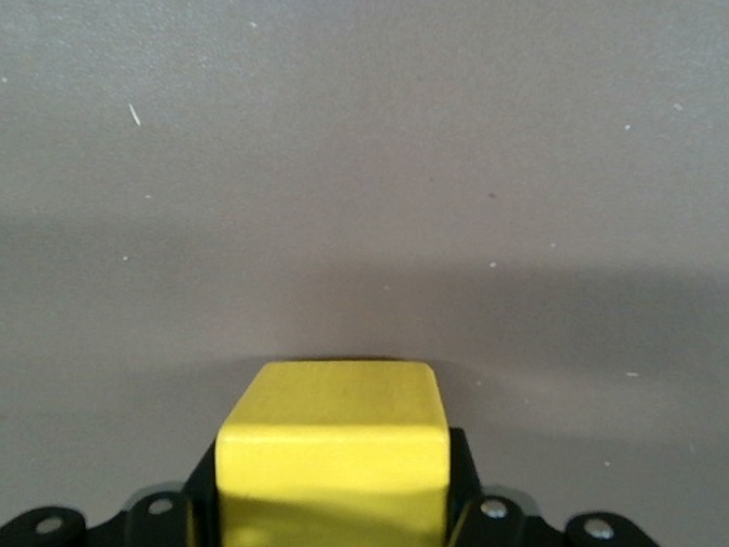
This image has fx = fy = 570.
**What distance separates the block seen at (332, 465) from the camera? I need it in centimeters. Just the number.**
12.3

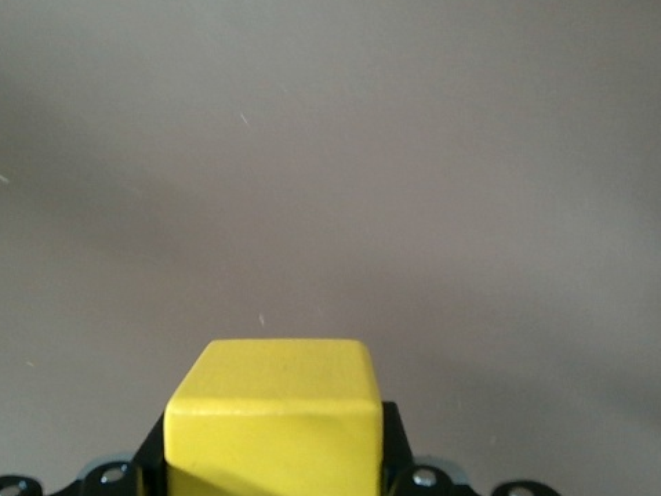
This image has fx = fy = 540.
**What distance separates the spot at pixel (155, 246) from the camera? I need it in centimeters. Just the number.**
38.7

